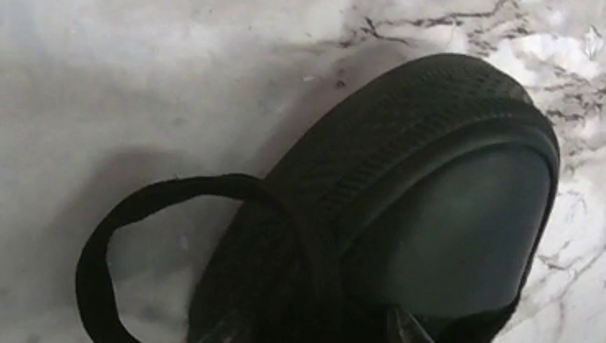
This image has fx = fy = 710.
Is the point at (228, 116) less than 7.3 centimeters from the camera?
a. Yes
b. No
b
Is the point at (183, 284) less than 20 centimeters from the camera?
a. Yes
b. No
a
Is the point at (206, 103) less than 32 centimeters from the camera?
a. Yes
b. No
a
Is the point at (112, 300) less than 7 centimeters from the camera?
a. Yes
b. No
b
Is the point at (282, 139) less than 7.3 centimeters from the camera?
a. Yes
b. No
b
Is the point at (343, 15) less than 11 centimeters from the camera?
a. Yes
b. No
b
